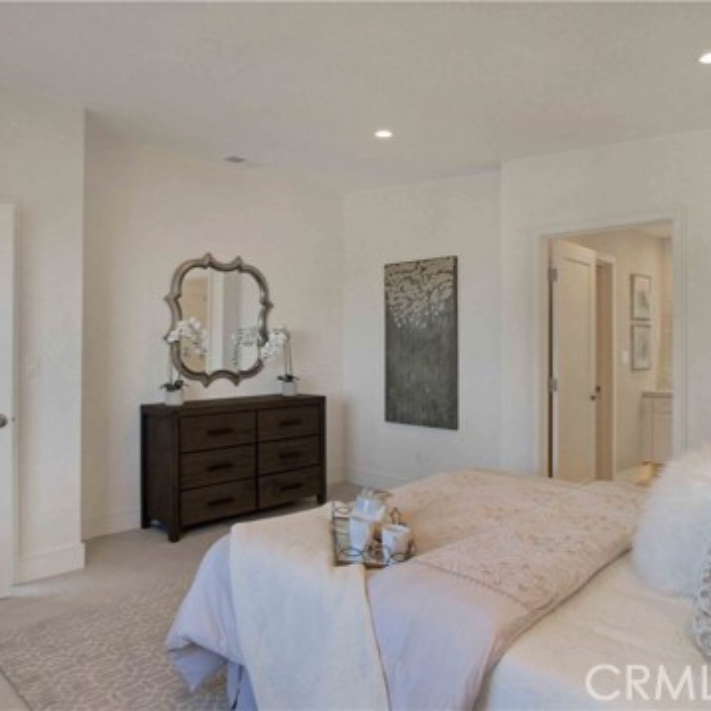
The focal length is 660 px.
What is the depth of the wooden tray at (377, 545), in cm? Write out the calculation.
Endpoints: (331, 535), (413, 535)
Actual size ≈ 24.2 cm
Apparent size = 413 - 331 = 82 px
Distance = focal length * actual size / apparent size = 660 * 24.2 / 82 = 194.8 cm
